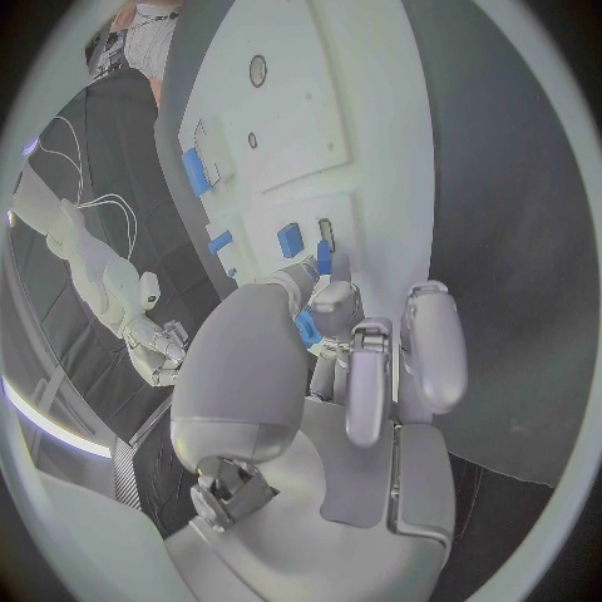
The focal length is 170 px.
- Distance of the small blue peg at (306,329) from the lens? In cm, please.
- 22.0 cm
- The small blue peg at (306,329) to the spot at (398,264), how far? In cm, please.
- 13.7 cm
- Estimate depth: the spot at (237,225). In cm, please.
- 22.3 cm
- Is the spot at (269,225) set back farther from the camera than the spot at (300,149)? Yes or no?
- Yes
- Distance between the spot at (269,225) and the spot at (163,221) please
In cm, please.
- 103.8 cm
